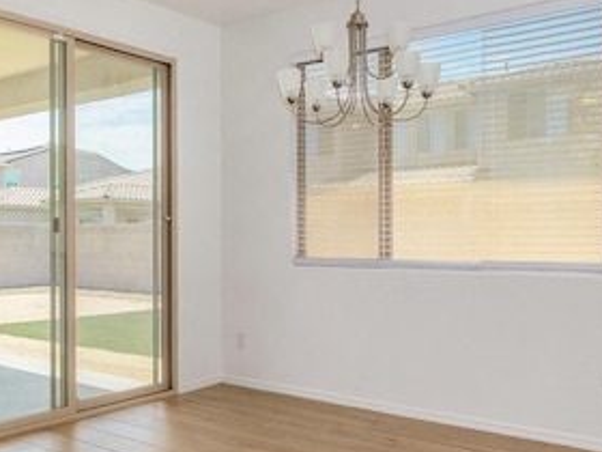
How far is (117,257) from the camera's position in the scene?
15.1 ft

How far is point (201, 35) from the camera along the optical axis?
5210 millimetres

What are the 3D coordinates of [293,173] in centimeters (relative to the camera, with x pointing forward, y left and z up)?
(492, 5, 35)

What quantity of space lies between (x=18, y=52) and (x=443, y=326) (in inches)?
114

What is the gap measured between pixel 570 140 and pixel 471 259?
829 millimetres

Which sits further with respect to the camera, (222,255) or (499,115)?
(222,255)

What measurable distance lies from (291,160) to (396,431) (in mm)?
1996

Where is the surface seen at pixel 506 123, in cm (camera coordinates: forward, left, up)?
(399, -114, 56)

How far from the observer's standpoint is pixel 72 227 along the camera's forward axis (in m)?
4.28

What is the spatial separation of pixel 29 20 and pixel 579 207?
319 centimetres

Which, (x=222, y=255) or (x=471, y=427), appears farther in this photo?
(x=222, y=255)

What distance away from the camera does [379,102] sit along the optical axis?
300 cm

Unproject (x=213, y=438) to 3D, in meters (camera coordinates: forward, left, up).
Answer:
(3.81, 0.48, -1.18)

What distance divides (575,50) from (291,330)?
97.1 inches

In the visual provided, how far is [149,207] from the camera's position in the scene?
4870 millimetres

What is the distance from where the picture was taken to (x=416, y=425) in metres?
4.08

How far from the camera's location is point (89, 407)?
434 centimetres

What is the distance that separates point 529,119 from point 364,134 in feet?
3.60

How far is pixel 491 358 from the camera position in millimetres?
3938

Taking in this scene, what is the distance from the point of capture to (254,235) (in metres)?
5.09
